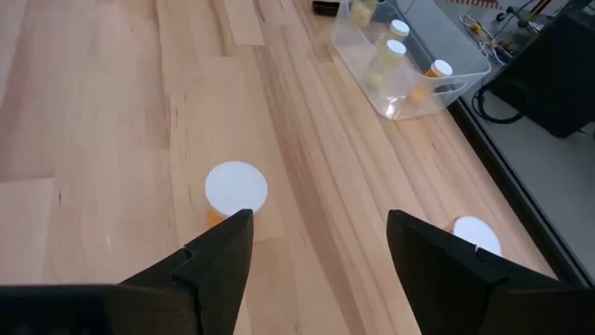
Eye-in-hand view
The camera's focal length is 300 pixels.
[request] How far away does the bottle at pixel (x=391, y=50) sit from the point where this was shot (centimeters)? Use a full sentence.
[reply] The bottle at pixel (x=391, y=50) appears at a camera distance of 37.4cm.
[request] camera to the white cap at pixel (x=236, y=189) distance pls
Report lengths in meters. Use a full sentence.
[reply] From where the picture was taken, the white cap at pixel (x=236, y=189) is about 0.218m away.
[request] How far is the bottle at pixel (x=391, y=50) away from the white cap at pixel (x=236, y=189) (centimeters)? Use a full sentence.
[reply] The actual distance between the bottle at pixel (x=391, y=50) and the white cap at pixel (x=236, y=189) is close to 27.8cm.
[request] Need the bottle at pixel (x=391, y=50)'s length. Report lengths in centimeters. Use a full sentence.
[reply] The longest measurement of the bottle at pixel (x=391, y=50) is around 6.6cm.
